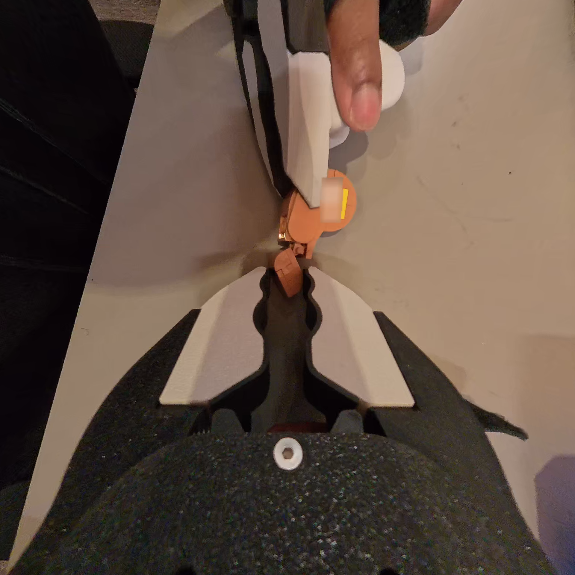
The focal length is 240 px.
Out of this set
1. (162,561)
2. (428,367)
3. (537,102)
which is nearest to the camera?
(162,561)

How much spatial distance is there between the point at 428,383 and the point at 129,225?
18.6cm

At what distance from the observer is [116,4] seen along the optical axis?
1232mm

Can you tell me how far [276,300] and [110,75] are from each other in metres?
0.21

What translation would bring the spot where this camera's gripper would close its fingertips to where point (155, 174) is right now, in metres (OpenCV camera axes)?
(-0.091, -0.068, 0.023)

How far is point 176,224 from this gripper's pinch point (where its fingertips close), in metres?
0.08

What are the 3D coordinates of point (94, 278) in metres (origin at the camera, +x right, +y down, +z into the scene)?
(-0.126, -0.006, 0.157)

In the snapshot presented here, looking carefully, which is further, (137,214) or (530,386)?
(137,214)

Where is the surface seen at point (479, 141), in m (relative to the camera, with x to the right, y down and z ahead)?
(0.122, -0.093, 0.154)

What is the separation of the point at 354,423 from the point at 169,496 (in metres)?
0.04

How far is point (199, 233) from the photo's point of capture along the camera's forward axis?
0.517 ft

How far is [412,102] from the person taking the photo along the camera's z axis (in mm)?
162

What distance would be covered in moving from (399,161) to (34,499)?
0.972 ft

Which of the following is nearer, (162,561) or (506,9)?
(162,561)

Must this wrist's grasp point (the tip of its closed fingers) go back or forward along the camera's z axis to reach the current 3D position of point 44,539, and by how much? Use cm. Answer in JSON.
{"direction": "back", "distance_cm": 10.3}

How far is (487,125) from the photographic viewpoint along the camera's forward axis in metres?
0.16

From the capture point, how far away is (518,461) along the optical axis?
0.408 ft

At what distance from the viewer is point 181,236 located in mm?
158

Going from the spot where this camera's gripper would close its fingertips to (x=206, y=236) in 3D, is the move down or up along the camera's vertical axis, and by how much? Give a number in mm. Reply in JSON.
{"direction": "up", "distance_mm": 24}

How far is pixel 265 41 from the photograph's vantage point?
0.333 feet

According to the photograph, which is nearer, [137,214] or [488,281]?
[488,281]

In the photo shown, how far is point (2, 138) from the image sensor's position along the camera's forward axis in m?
0.12

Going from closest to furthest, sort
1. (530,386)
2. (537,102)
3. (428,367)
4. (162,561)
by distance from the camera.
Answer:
(162,561) < (428,367) < (530,386) < (537,102)

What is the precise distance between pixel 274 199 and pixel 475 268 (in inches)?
5.08

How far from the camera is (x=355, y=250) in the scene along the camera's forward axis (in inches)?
5.86

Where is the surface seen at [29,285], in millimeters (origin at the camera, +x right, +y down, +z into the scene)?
(-146, -1, 136)

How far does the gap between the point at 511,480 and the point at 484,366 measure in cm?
5.7
